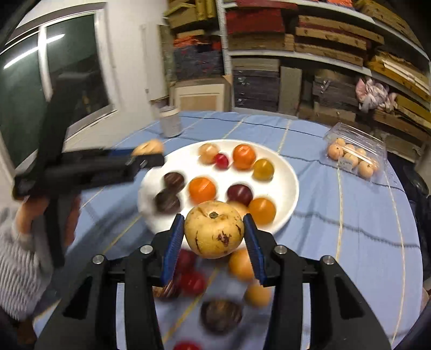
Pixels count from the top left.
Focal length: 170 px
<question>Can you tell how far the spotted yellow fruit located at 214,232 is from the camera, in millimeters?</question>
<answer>101 millimeters</answer>
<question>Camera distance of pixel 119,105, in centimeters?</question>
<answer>119.6 centimeters</answer>
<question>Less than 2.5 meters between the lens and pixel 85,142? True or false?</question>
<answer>true</answer>
